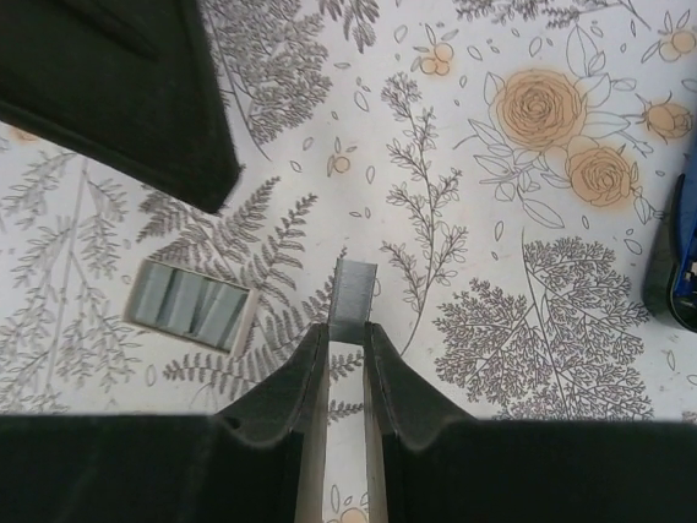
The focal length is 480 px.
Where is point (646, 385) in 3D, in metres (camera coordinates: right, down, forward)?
(0.123, 0.051, 0.194)

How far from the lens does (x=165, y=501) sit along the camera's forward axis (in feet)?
0.100

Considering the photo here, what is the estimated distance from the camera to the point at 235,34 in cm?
24.0

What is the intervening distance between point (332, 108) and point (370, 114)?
1.8 centimetres

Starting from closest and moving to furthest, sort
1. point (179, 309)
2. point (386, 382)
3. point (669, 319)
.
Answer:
point (386, 382), point (669, 319), point (179, 309)

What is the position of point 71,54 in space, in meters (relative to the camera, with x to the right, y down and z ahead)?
(-0.050, -0.037, 0.087)

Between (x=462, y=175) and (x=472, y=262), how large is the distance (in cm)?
4.0

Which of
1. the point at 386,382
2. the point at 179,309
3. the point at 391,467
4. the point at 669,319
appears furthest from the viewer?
the point at 179,309

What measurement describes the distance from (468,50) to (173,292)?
0.175 m

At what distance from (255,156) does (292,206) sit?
0.101 feet

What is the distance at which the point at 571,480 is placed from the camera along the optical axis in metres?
0.031

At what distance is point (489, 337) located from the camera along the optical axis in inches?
8.02

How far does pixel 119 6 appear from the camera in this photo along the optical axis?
0.087 metres

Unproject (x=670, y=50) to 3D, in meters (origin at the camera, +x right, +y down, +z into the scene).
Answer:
(0.146, -0.095, 0.217)

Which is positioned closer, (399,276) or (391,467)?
(391,467)

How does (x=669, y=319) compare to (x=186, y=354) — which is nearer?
(x=669, y=319)

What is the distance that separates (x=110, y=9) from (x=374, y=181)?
145 millimetres

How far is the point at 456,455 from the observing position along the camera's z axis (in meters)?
0.036

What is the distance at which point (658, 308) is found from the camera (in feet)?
0.617

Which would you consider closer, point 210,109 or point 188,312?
point 210,109

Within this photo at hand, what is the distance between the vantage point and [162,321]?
0.691ft

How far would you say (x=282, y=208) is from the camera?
22.3cm

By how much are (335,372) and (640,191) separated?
15.4cm
